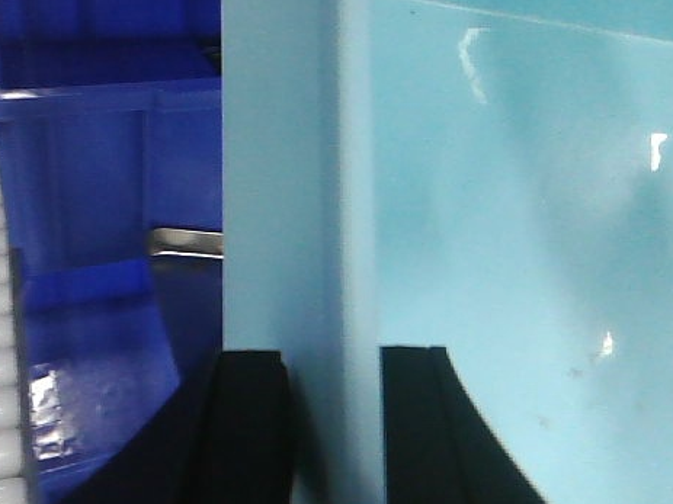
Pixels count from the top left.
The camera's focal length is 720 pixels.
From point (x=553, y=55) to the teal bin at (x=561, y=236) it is 2.4in.
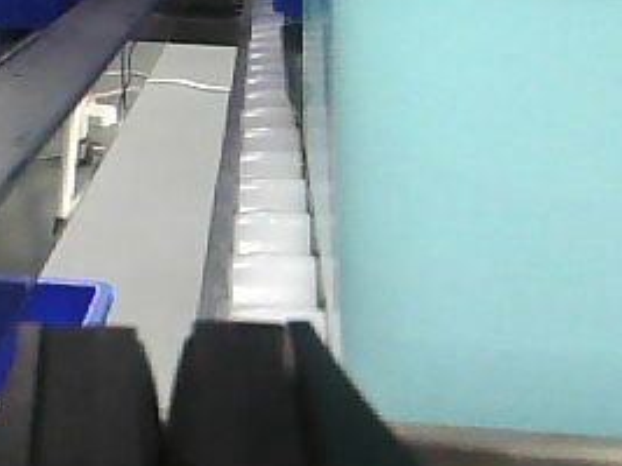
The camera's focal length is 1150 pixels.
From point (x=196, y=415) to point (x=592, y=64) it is 5.9in.
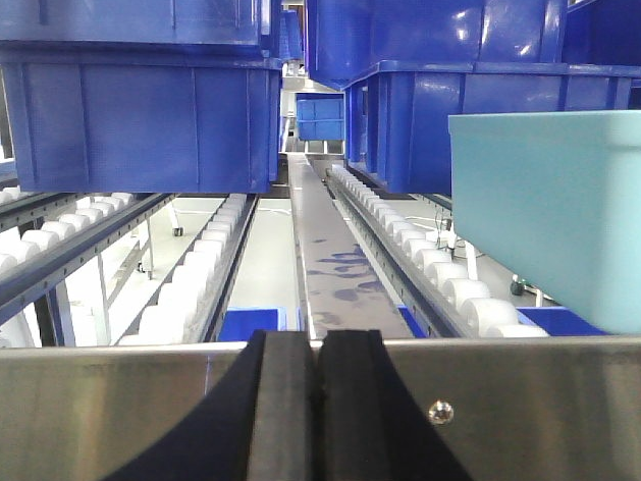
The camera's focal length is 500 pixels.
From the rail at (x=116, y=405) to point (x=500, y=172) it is 11.8in.
